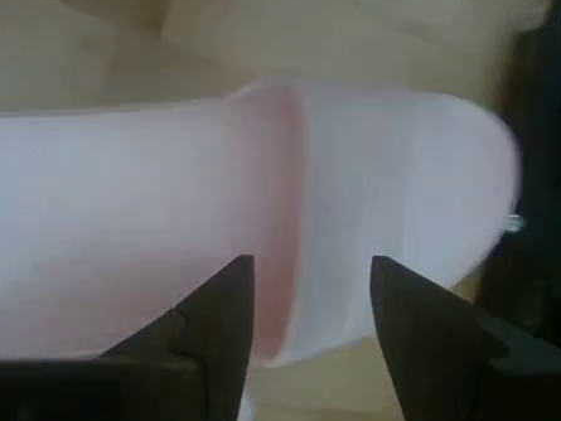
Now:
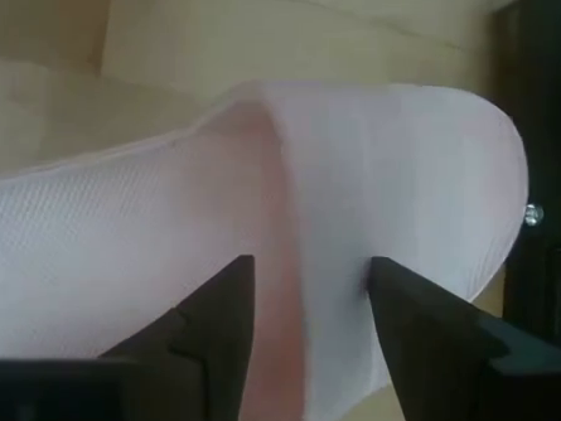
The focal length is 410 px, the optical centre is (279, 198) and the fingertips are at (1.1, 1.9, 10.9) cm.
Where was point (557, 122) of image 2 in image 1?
[553, 144]
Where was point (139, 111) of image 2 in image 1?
[187, 73]
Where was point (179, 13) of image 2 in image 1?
out of view
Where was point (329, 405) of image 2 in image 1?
[306, 346]
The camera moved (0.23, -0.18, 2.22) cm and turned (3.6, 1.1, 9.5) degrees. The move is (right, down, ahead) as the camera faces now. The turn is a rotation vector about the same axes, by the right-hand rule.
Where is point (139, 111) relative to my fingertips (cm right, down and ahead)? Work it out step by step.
Same point in image 1: (187, 73)
Lens distortion: small
With the camera's turn undone = (187, 73) rotated by (-3.6, -1.1, -9.5) degrees = (163, 117)
Parallax in x = 163 - 139 = 24 px
Pixels from centre = 163 - 279 = -116 px
Depth = (focal length × move right - pixels from centre × move ahead) / parallax = (410 × 0.23 - (-116) × 2.22) / 24 = (94.3 - (-257.52)) / 24 = 351.82 / 24 = 14.7 cm
Right of the camera = (x - centre x) × depth / focal length = (139 - 279) × 14.7 / 410 = -5.0 cm
Down from the camera = (y - centre y) × depth / focal length = (111 - 198) × 14.7 / 410 = -3.1 cm
Offset = (right, down, depth) - fingertips = (-5.0, -3.1, 14.7) - (1.1, 1.9, 10.9) = (-6.1, -5.0, 3.8) cm
Would closing now pinch that exact spot? no
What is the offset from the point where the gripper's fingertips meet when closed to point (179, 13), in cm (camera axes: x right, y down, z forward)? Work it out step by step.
Same point in image 1: out of view, so can't triangulate
Depth by eye ≈ 14.9 cm
Right of the camera = (x - centre x) × depth / focal length = (179 - 279) × 14.9 / 410 = -3.6 cm
Down from the camera = (y - centre y) × depth / focal length = (13 - 198) × 14.9 / 410 = -6.7 cm
Offset = (right, down, depth) - fingertips = (-3.6, -6.7, 14.9) - (1.1, 1.9, 10.9) = (-4.7, -8.6, 4.0) cm
Would closing now pinch that exact spot? no
